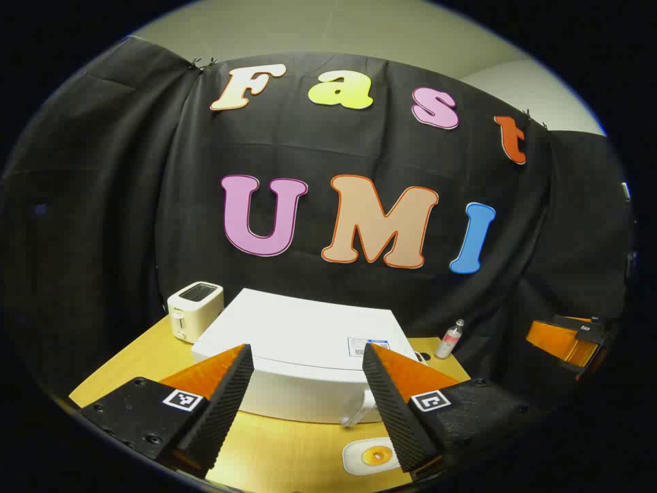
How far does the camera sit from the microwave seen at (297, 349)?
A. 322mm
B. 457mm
A.

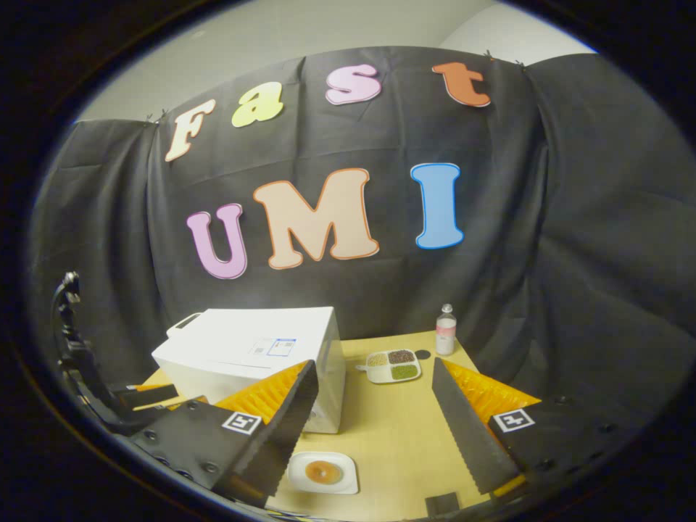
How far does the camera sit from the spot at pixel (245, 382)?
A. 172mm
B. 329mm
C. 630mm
B.

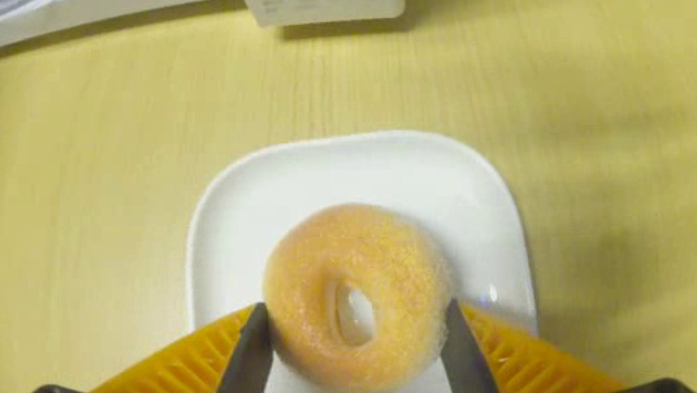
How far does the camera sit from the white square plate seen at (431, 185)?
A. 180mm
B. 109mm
A.

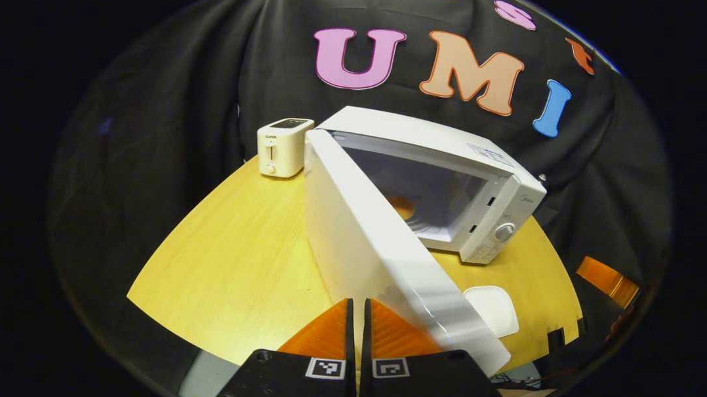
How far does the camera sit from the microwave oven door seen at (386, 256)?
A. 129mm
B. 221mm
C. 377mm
A.

